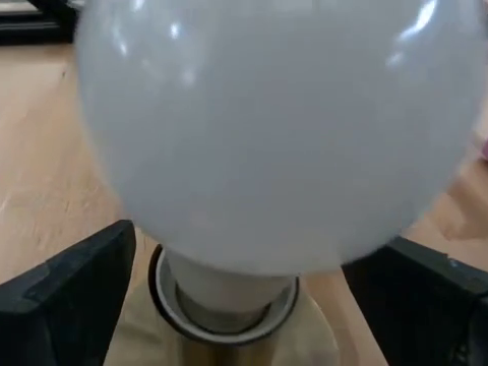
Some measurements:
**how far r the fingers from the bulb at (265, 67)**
The gap from the gripper tips to the bulb at (265, 67) is around 7.4 cm.

